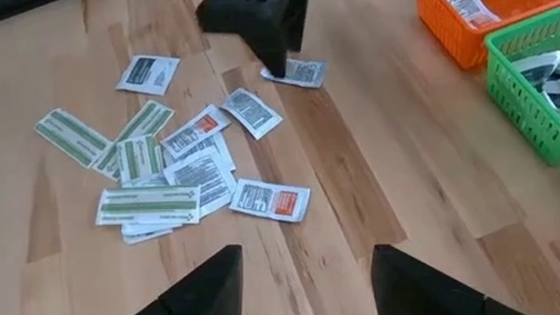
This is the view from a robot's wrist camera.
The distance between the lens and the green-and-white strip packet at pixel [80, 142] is 40.7 cm.
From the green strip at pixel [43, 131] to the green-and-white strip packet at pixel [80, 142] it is 4.9 cm.
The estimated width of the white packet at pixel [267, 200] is 2.8 cm.
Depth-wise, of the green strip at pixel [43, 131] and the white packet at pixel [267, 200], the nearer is the white packet.
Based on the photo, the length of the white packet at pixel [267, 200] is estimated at 6.2 cm.
